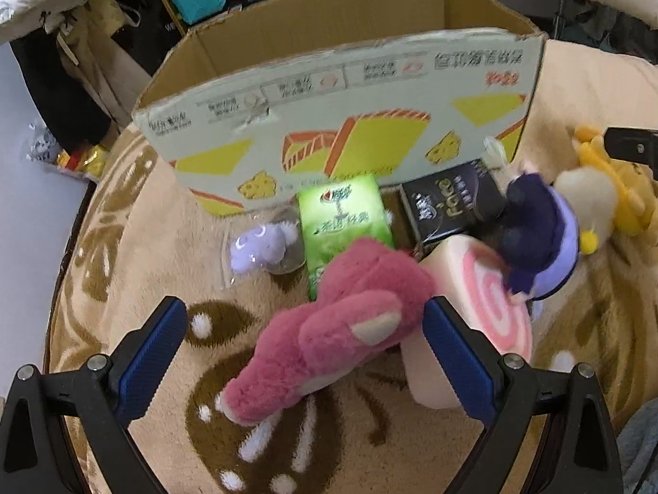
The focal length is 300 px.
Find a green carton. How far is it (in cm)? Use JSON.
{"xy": [343, 215], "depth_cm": 17.7}
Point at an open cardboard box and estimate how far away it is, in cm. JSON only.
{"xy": [337, 119], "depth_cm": 15.9}
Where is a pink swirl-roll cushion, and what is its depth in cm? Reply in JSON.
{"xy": [486, 296], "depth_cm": 11.0}
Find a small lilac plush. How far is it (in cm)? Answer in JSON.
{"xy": [257, 246], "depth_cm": 19.3}
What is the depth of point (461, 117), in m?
0.157
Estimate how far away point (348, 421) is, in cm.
14.3
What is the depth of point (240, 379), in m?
0.116
